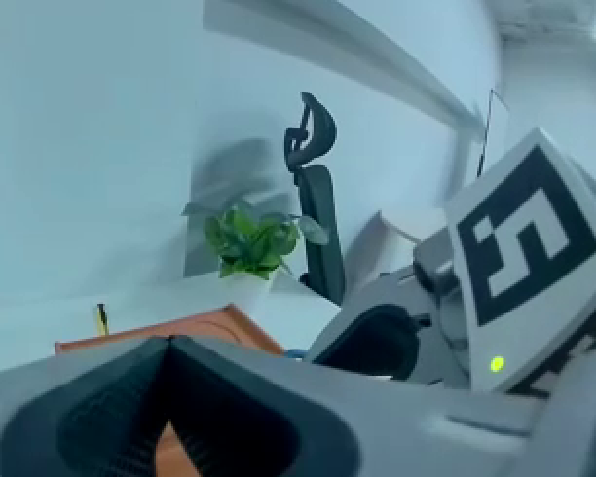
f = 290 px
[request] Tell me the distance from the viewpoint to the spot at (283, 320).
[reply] 56.0 centimeters
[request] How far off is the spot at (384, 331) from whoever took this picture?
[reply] 20.1 centimeters
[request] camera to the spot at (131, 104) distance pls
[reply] 38.3 centimeters
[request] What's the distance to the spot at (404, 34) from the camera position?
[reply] 110.6 centimeters
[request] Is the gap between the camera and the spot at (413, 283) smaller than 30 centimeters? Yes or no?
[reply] yes
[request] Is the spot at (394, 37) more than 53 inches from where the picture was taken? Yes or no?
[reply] no
